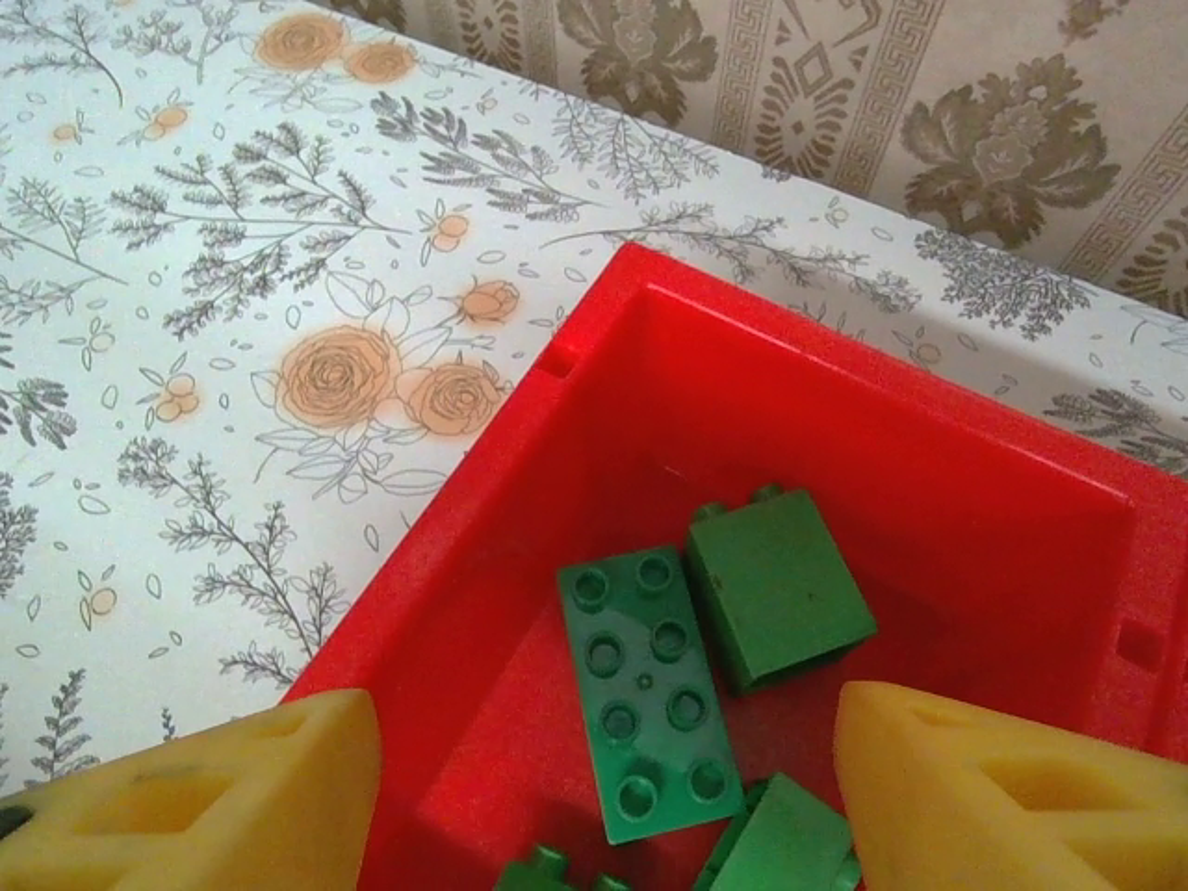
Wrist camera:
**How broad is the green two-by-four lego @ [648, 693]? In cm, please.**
3.0 cm

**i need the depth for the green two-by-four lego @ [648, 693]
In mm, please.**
167 mm

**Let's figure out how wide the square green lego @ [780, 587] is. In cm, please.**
3.5 cm

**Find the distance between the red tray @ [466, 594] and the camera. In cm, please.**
14.0 cm

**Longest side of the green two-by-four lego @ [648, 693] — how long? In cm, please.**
6.2 cm

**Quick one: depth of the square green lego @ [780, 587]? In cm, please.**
16.7 cm

